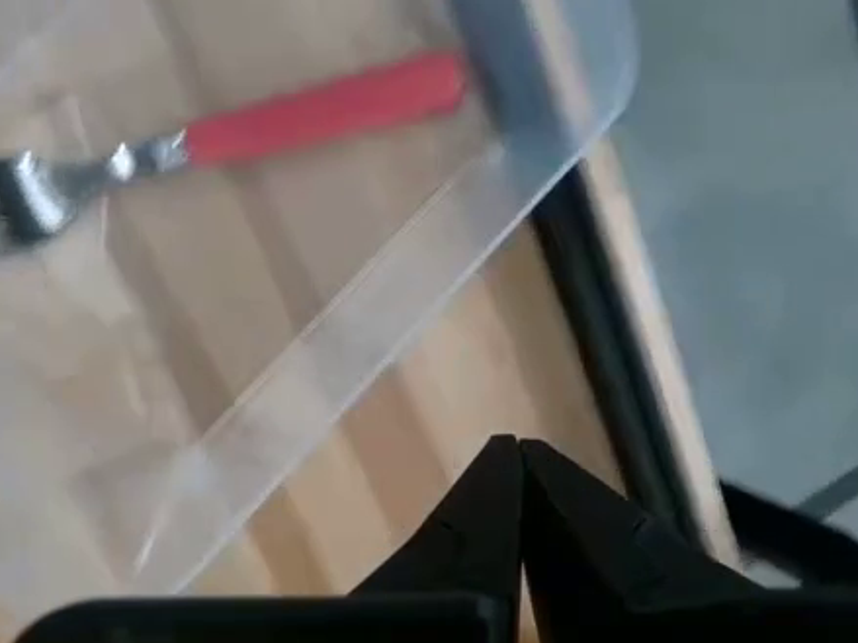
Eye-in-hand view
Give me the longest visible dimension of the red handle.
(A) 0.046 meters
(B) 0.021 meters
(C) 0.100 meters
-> C
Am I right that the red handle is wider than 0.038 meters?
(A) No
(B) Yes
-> A
